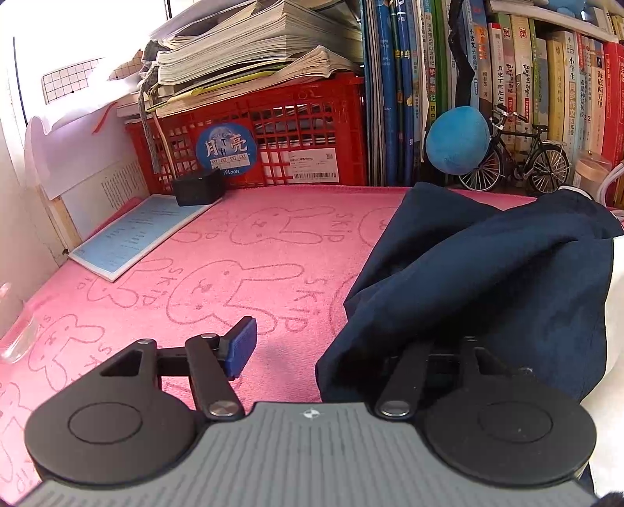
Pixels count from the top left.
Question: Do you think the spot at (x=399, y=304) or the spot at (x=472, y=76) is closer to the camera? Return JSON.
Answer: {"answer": "spot at (x=399, y=304)"}

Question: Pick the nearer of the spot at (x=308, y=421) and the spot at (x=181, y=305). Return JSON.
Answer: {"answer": "spot at (x=308, y=421)"}

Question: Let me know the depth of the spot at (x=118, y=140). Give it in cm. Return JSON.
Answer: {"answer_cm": 37.6}

